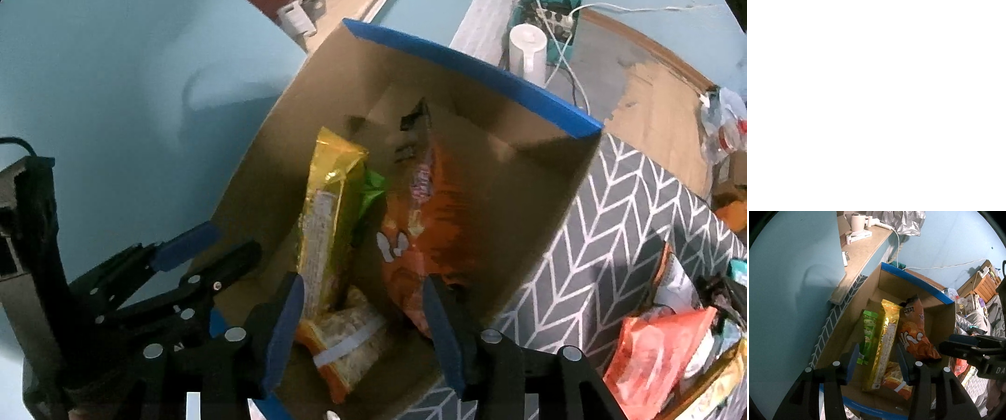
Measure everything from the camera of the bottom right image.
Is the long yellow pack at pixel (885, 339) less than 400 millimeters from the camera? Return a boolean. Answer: true
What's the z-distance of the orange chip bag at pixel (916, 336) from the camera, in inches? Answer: Looks like 7.4 inches.
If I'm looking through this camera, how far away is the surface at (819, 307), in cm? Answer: It's roughly 21.6 centimeters from the lens.
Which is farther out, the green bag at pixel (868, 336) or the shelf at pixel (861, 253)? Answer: The shelf is deeper.
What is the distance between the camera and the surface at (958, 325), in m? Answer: Close to 0.296 meters.
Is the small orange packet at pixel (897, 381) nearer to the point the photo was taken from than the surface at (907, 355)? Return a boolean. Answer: false
